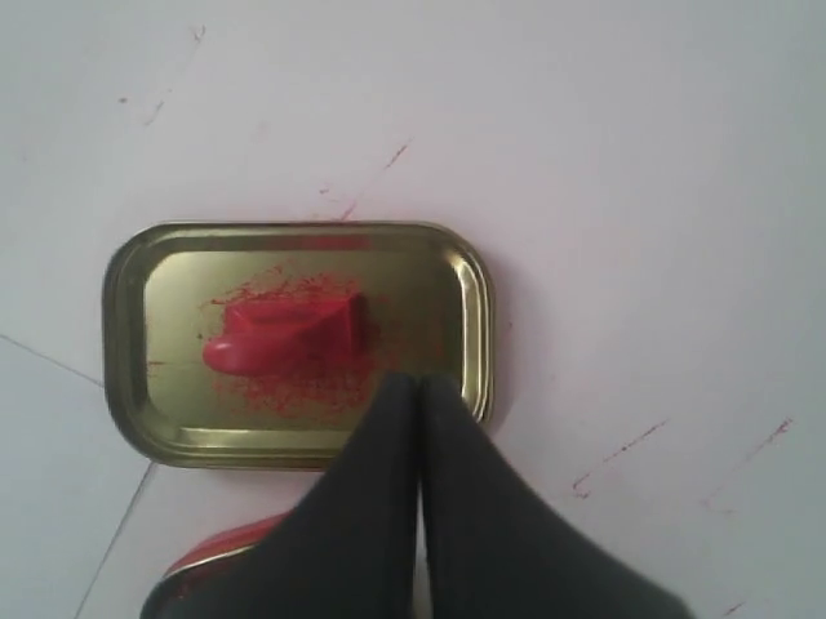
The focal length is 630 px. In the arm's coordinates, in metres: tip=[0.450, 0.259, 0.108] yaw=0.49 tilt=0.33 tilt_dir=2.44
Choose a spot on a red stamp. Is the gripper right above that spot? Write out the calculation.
Red stamp: pixel (285, 333)
Where the gripper would land: (440, 359)
Gap right in the picture ≈ -0.055 m
Gap up in the picture ≈ 0.008 m
Picture right, in the arm's axes = (cos(yaw), sin(yaw)) = (cos(0.49), sin(0.49)) = (0.882, 0.471)
Picture up, in the arm's axes = (-sin(yaw), cos(yaw)) = (-0.471, 0.882)
Move = gap right × picture right + gap up × picture up = -0.055 × (0.882, 0.471) + 0.008 × (-0.471, 0.882) = (-0.052, -0.019) m
New position = tip + move = (0.450, 0.259) + (-0.052, -0.019) = (0.398, 0.240) m
Length of the move = √((-0.052)² + (-0.019)²) = 0.055 m
Lined up (within 0.02 m)? 0.055 ≥ 0.02, so no
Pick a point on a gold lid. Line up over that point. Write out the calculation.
Gold lid: pixel (434, 277)
Where the gripper would land: (440, 359)
Gap right in the picture ≈ -0.003 m
Gap up in the picture ≈ 0.029 m
Picture right, in the arm's axes = (cos(yaw), sin(yaw)) = (cos(0.49), sin(0.49)) = (0.882, 0.471)
Picture up, in the arm's axes = (-sin(yaw), cos(yaw)) = (-0.471, 0.882)
Move = gap right × picture right + gap up × picture up = -0.003 × (0.882, 0.471) + 0.029 × (-0.471, 0.882) = (-0.016, 0.024) m
New position = tip + move = (0.450, 0.259) + (-0.016, 0.024) = (0.434, 0.283) m
Length of the move = √((-0.016)² + 0.024²) = 0.029 m
Lined up to begin with (within 0.02 m)? 0.029 ≥ 0.02, so no
